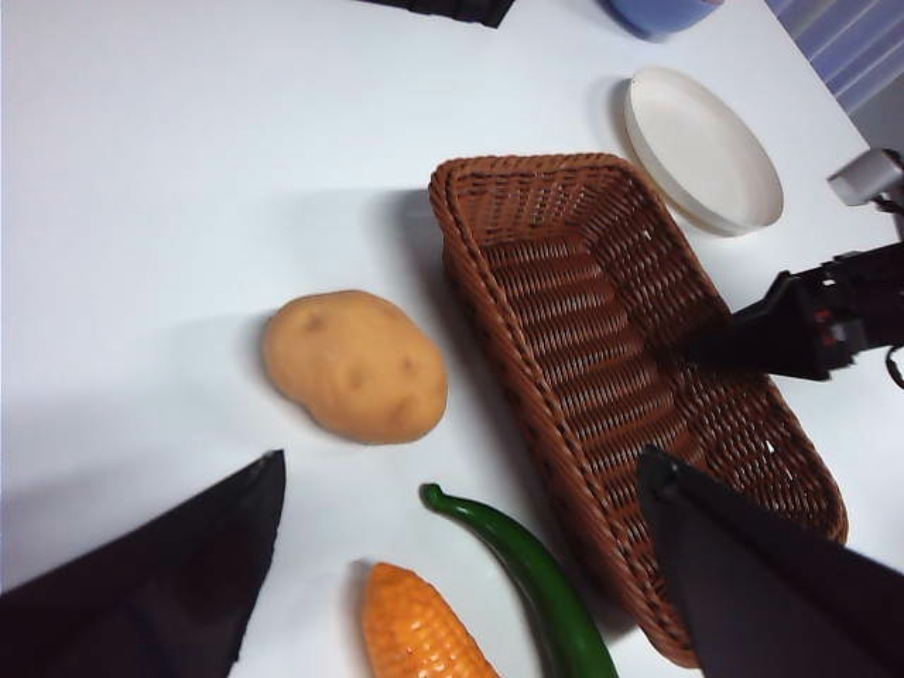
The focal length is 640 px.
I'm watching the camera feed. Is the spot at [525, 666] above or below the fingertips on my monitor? The spot at [525, 666] appears below the fingertips in the image.
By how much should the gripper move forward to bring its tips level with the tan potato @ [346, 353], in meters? Approximately 0.157 meters.
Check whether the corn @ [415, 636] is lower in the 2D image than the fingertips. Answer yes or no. Yes.
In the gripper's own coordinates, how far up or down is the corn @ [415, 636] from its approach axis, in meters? In the gripper's frame, the vertical correction needed to align with the corn @ [415, 636] is 0.134 meters down.
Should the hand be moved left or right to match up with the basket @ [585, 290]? Pretty sure it's right.
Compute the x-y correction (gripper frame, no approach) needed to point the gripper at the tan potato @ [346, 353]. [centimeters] Move the gripper 5.3 centimeters to the left and 3.7 centimeters down.
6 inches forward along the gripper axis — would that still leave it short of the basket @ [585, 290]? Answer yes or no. yes
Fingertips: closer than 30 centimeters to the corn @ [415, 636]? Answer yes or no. yes
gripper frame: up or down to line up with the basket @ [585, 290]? In the gripper frame, the vertical direction toward the basket @ [585, 290] is down.
